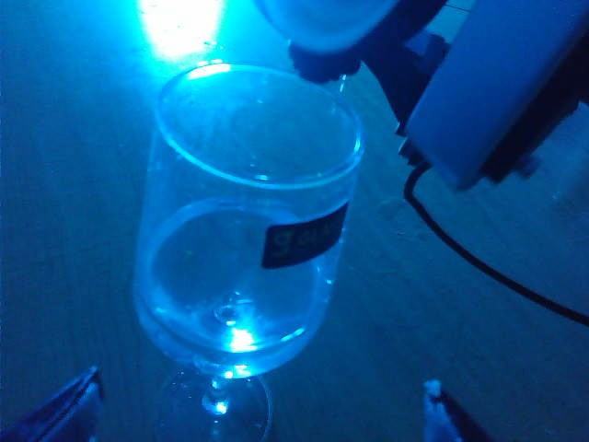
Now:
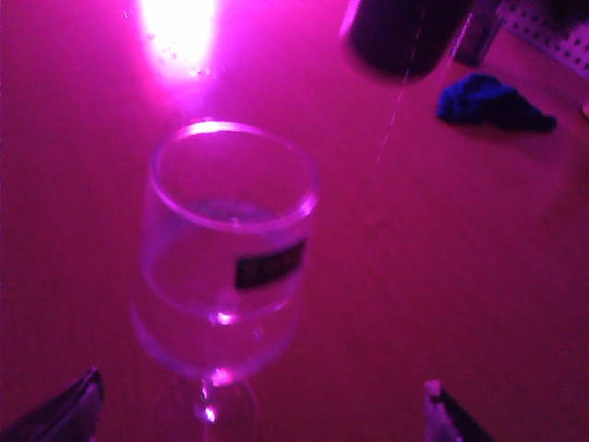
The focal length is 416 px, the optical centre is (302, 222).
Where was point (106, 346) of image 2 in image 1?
[105, 333]
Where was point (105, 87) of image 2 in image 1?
[104, 57]
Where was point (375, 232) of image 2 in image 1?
[394, 212]
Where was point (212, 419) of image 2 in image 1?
[222, 413]
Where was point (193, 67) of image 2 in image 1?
[199, 36]
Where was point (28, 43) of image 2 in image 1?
[22, 12]
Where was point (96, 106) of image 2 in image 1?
[94, 77]
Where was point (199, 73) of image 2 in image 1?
[204, 43]
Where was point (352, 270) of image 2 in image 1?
[370, 252]
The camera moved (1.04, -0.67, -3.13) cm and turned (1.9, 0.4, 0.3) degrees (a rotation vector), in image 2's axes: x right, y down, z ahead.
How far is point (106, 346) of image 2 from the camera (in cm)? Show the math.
Same point in image 1: (105, 333)
Lens distortion: small
With the camera's turn undone = (105, 333) rotated by (-1.9, -0.4, -0.3) degrees = (100, 349)
Parallax in x = 100 − 106 = -6 px, too small to triangulate
Depth by eye ≈ 31.6 cm
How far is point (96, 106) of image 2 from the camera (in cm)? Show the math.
Same point in image 1: (94, 77)
Lens distortion: small
With the camera's turn undone = (94, 77) rotated by (-1.9, -0.4, -0.3) degrees = (92, 93)
Parallax in y = 93 − 106 = -13 px
Pixels from centre = 93 − 222 = -129 px
Depth = (focal length × move down − pixels from centre × move ahead) / parallax = (416 × (-0.67) − (-129) × (-3.13)) / (-13) = (-278.72 − 403.77) / (-13) = -682.49 / (-13) = 52.5 cm
